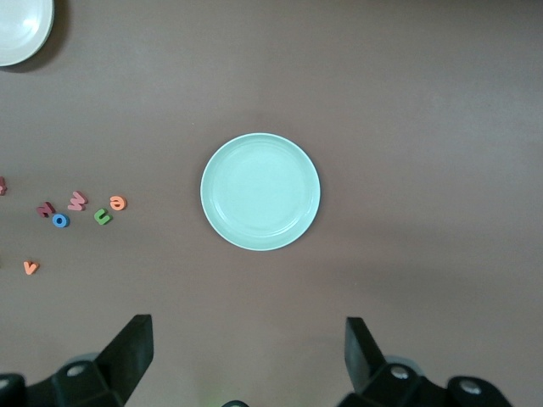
> Check whether the width of the plate at column 260, row 186 is under 10 centimetres.
No.
